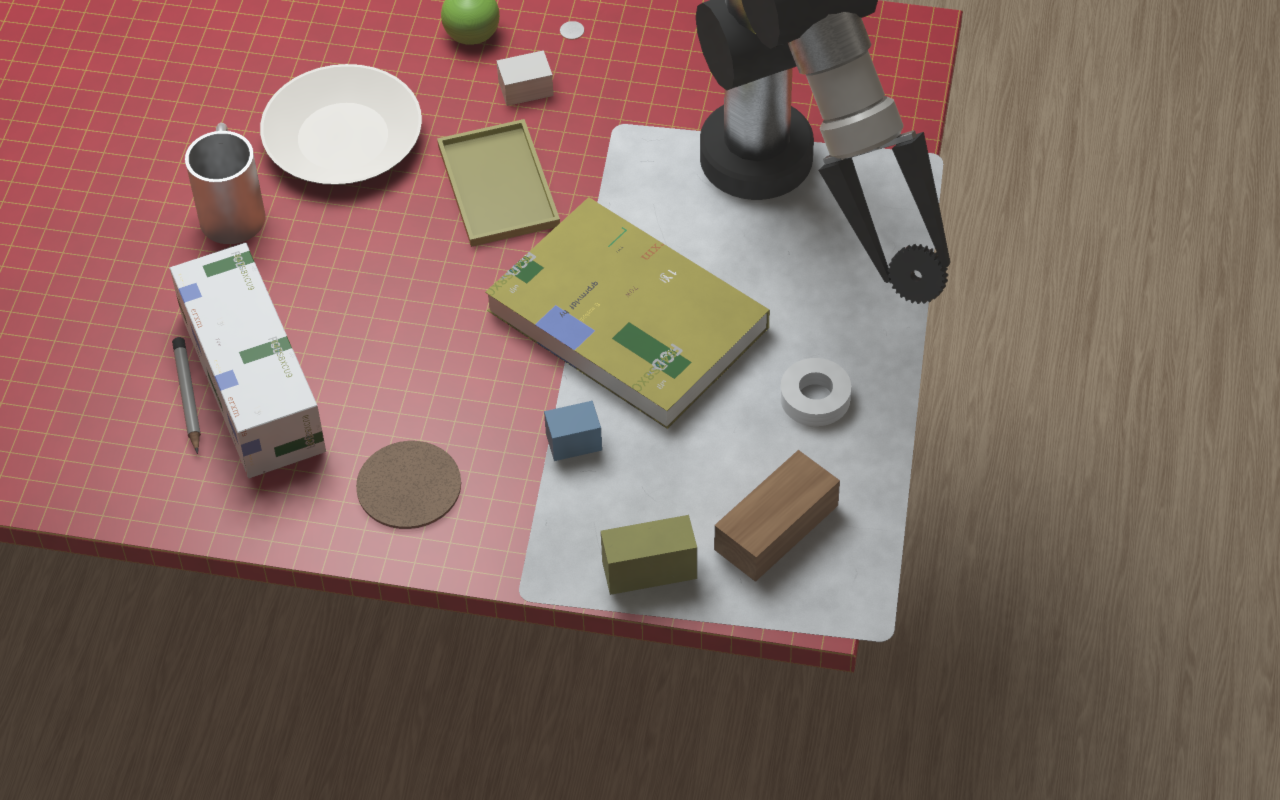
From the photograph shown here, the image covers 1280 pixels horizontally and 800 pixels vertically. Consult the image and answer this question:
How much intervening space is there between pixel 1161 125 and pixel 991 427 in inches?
22.84

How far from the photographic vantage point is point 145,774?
318.0cm

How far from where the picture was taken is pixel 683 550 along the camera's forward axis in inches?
94.25

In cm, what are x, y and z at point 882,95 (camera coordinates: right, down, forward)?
(21.0, -26.3, 235.5)

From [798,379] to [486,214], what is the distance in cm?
37.3

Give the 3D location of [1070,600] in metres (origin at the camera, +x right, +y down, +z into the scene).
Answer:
(0.522, 0.243, 3.299)

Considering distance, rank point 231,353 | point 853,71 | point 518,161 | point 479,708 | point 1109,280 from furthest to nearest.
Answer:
1. point 1109,280
2. point 479,708
3. point 518,161
4. point 231,353
5. point 853,71

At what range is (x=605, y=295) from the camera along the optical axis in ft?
8.511

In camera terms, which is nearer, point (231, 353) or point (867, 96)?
point (867, 96)

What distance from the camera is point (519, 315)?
2587 mm

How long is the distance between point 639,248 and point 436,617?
2.709 ft

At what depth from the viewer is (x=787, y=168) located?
2.678m

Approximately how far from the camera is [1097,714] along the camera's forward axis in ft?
10.512

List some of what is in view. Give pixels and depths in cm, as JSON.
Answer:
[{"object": "book", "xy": [628, 311], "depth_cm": 258.2}]

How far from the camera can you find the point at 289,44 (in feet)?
9.320

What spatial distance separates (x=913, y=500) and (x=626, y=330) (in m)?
0.915

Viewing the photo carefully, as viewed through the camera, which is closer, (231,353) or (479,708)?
(231,353)

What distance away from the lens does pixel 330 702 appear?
10.608 ft
